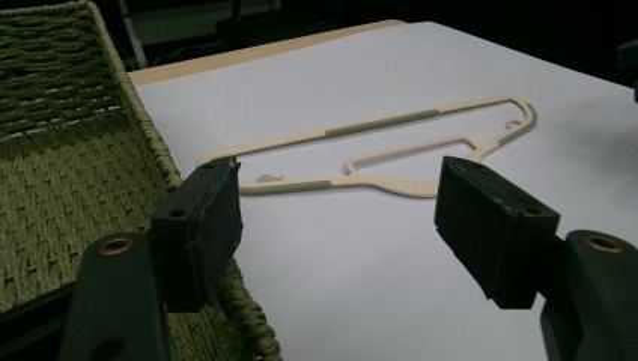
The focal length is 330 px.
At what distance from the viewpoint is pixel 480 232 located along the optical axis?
8.4cm

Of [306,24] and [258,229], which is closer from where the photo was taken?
[258,229]

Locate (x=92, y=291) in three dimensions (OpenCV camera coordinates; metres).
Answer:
(-0.040, 0.020, 0.058)

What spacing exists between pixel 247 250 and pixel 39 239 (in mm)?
155

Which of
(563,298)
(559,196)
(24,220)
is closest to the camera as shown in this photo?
(563,298)

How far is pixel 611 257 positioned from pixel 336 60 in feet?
1.662

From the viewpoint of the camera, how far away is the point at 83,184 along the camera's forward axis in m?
0.287

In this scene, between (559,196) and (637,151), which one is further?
(637,151)

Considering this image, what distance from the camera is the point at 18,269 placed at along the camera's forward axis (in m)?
0.224

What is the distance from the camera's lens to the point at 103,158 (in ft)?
1.033

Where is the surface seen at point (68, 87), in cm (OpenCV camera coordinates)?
(-25.8, -9.6, 33.3)

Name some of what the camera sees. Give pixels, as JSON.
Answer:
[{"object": "hanger", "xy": [384, 125]}]

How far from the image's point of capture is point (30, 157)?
31.2cm

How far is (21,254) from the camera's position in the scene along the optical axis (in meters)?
0.233

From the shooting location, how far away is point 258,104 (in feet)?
1.353

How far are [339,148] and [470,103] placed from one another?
0.693 ft

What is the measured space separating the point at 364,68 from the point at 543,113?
255 millimetres

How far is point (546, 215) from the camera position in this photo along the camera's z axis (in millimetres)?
71
